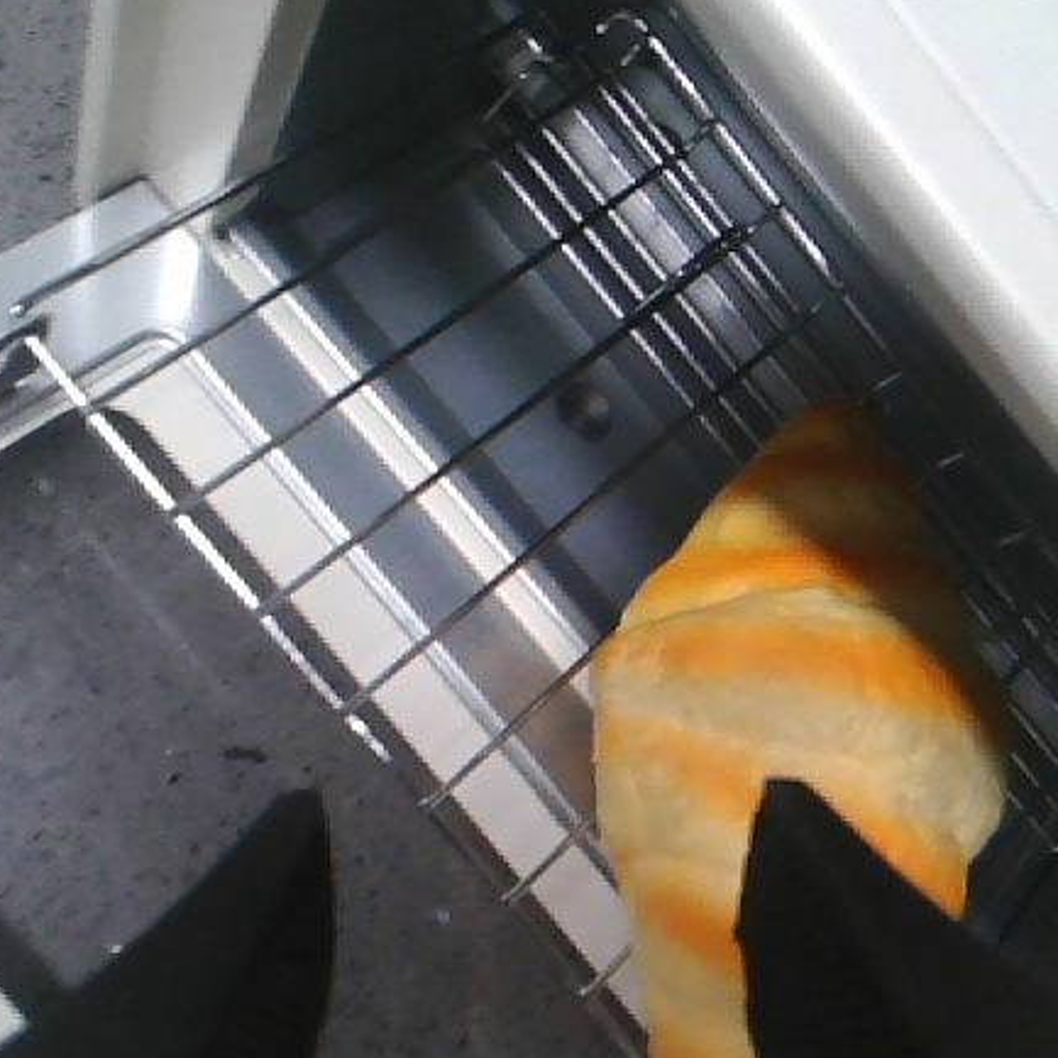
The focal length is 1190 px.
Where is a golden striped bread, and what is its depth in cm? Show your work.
Location: (797, 648)
Edge pixels: (601, 822), (1003, 738)
Size in the image = sqrt((1003 - 601)**2 + (822 - 738)**2) = 411 px
Physical size ~ 7.2 cm
Distance = focal length * physical size / size in the image = 1190 * 7.2 / 411 = 20.8 cm
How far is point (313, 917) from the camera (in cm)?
9.8
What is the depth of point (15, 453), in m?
0.270
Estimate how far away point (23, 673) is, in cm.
25.8
